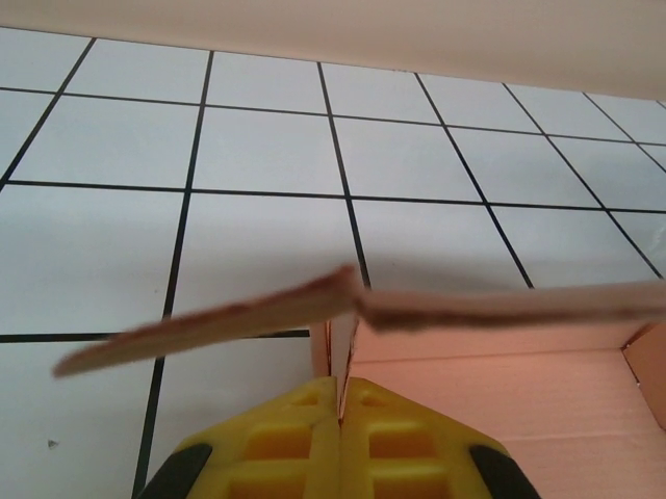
Is it the case that the paper box at (500, 400) is closer to the camera than the point at (321, 425)? no
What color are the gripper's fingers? Yellow
How far is the point at (105, 63) from where the picture was taken? Measure in centimeters. Along the camera's viewing axis, the point at (105, 63) is 33.3cm out.
Is it the case that the point at (493, 403) is closer to the camera than the point at (655, 241)? yes
Pick the farther one: the point at (190, 308) or the point at (186, 402). Of the point at (190, 308) and the point at (186, 402), the camera is farther from the point at (190, 308).
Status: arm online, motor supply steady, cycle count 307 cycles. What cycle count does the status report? The reported cycle count is 307 cycles.
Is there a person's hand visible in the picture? No, there is no hand in view.
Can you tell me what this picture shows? A gripper with ribbed fingers is at the edge of an open cardboard box sitting on a white tiled surface with dark grout lines.
